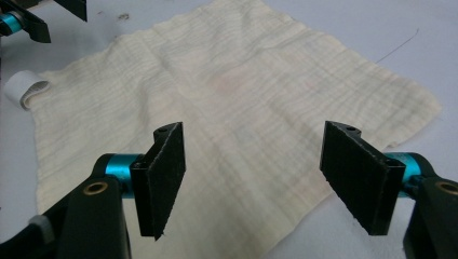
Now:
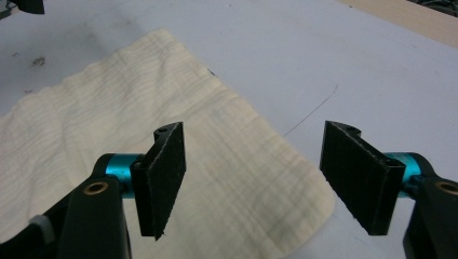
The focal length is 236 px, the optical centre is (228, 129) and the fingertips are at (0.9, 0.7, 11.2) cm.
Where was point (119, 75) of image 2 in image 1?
[205, 22]
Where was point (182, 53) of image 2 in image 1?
[262, 7]
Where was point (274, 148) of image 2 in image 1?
[369, 70]
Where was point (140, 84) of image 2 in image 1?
[228, 27]
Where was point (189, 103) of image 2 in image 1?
[279, 39]
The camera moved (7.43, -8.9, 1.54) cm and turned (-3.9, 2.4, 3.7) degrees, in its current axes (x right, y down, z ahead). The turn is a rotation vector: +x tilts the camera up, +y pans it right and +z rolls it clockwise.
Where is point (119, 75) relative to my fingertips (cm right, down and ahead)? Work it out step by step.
Match in image 1: (205, 22)
Lens distortion: small
Without the rotation = (205, 22) rotated by (3.9, -2.4, -3.7) degrees = (186, 3)
Shift in y = 3 - 75 = -72 px
Pixels from centre = 3 - 129 = -126 px
Depth = (focal length * move down - pixels from centre * move ahead) / shift = (236 * (-8.9) - (-126) * 1.54) / (-72) = (-2100.4 - (-194.04)) / (-72) = -1906.36 / (-72) = 26.5 cm
Right of the camera ~ -12.4 cm
Down from the camera ~ -6.1 cm
Offset = (right, down, depth) - fingertips = (-12.4, -6.1, 26.5) - (0.9, 0.7, 11.2) = (-13.3, -6.8, 15.3) cm
Between the fingers? no
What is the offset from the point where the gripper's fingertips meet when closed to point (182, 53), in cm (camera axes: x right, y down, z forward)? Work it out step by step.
Match in image 1: (262, 7)
Lens distortion: small
Without the rotation = (262, 7) rotated by (3.9, -2.4, -3.7) degrees = (244, -15)
Shift in y = -15 - 53 = -68 px
Pixels from centre = -15 - 129 = -144 px
Depth = (focal length * move down - pixels from centre * move ahead) / shift = (236 * (-8.9) - (-144) * 1.54) / (-68) = (-2100.4 - (-221.76)) / (-68) = -1878.64 / (-68) = 27.6 cm
Right of the camera = (x - centre x) * depth / focal length = (182 - 228) * 27.6 / 236 = -5.4 cm
Down from the camera = (y - centre y) * depth / focal length = (53 - 129) * 27.6 / 236 = -8.9 cm
Offset = (right, down, depth) - fingertips = (-5.4, -8.9, 27.6) - (0.9, 0.7, 11.2) = (-6.3, -9.6, 16.4) cm
Between the fingers? no
